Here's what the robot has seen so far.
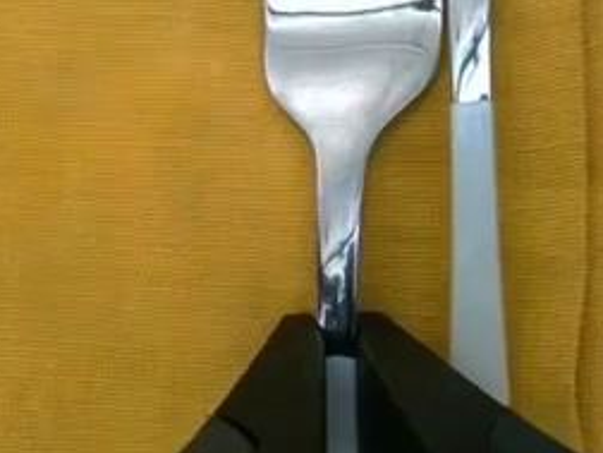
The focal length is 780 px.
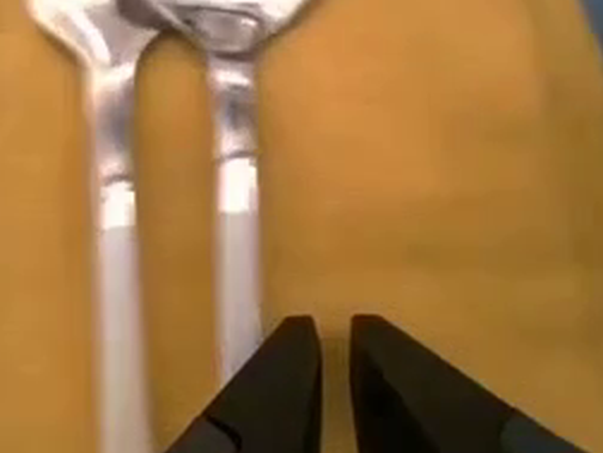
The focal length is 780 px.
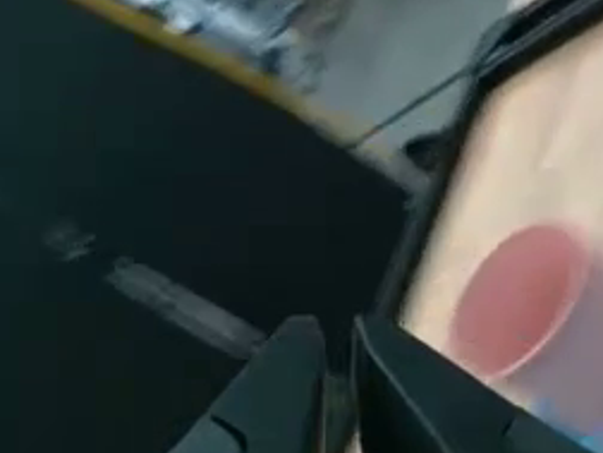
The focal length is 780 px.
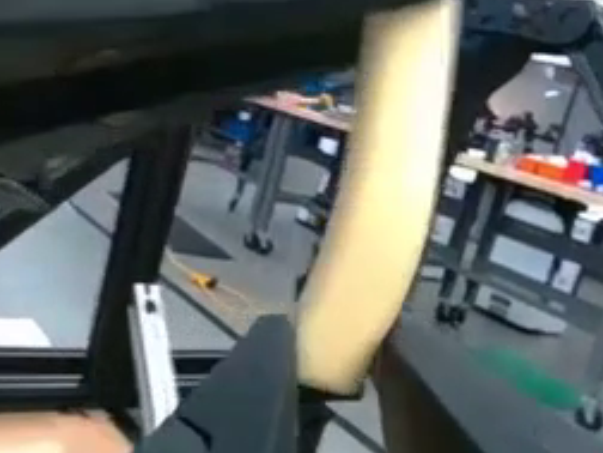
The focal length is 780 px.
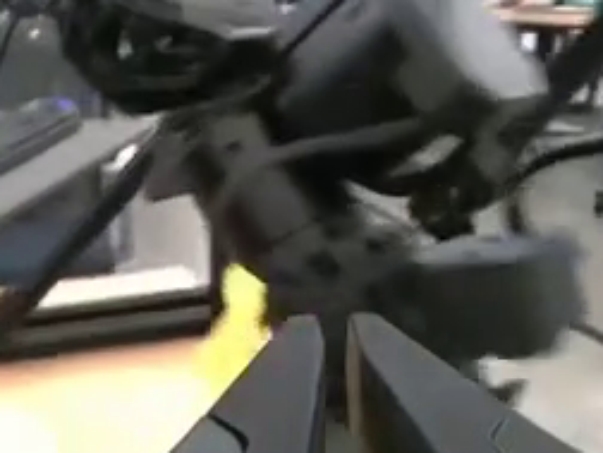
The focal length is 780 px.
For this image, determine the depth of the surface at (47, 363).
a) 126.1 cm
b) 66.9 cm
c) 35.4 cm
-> b
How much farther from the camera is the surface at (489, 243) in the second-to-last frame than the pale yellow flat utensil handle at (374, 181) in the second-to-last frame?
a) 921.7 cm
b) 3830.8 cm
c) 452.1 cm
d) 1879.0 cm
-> c
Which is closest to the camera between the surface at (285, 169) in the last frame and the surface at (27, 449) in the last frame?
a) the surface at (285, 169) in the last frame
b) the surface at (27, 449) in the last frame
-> a
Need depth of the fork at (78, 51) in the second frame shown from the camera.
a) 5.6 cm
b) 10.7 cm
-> b
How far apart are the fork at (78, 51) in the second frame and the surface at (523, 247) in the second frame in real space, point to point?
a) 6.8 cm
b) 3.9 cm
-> a
